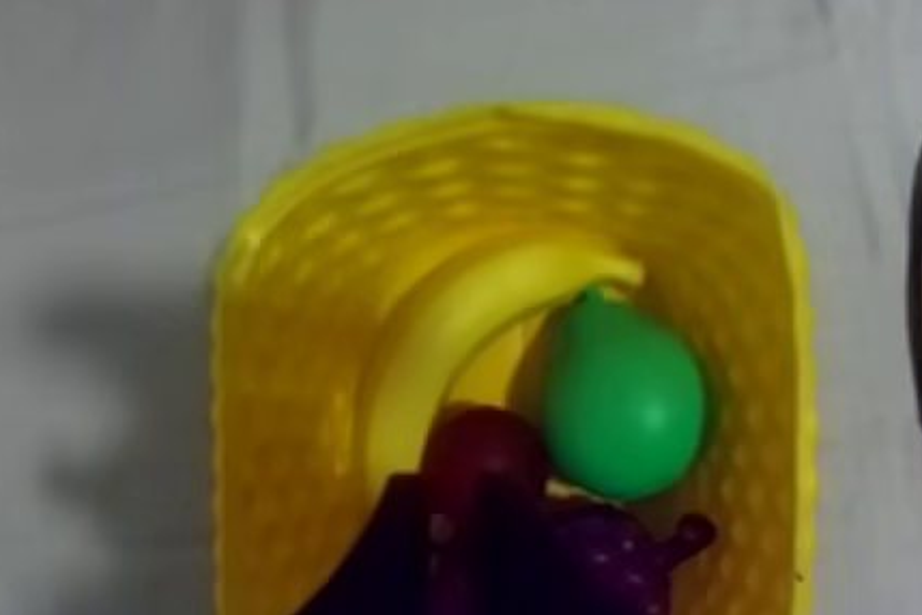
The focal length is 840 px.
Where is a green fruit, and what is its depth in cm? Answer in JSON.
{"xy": [624, 394], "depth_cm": 28.0}
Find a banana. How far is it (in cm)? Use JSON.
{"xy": [519, 269], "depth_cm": 31.6}
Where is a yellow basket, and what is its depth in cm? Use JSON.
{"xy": [589, 168], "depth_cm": 27.9}
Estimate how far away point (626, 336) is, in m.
0.29
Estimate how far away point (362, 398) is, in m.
0.32
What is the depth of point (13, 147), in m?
0.39
